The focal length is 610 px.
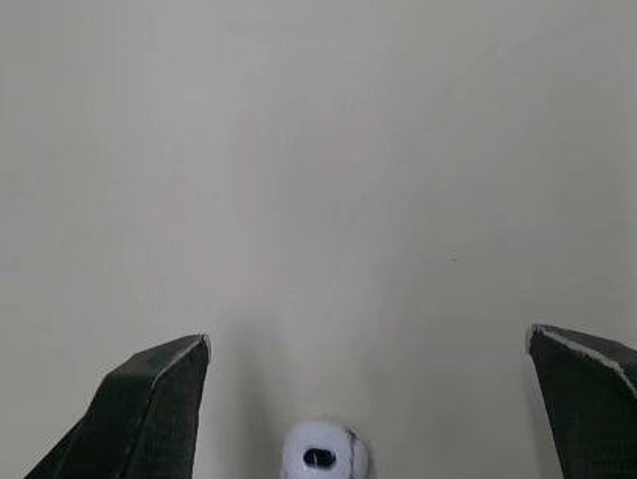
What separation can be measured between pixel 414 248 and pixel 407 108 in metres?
0.03

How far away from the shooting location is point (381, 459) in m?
0.12

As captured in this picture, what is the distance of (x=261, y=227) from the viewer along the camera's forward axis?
125mm

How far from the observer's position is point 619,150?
0.12m

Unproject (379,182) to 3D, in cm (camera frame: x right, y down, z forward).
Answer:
(1.2, -1.1, 12.3)

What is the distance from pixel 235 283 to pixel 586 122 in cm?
7.8

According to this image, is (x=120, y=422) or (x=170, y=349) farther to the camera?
(x=170, y=349)

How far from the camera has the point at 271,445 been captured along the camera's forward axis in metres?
0.12

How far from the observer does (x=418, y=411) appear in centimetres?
11.8

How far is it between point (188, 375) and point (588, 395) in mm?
61

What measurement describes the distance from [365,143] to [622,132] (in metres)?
0.05

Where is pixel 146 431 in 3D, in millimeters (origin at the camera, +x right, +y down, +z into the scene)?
(-20, 23, 70)

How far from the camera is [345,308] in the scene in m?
0.12

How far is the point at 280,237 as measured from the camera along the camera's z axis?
0.12 metres

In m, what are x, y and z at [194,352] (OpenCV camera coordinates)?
(-0.022, 0.020, 0.104)

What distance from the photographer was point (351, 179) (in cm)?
12.4

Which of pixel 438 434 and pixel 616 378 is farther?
pixel 438 434

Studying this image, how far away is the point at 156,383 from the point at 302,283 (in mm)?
52

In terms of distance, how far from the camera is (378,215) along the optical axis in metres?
0.12

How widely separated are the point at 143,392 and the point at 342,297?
5.6 centimetres

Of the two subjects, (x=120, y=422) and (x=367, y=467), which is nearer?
(x=120, y=422)
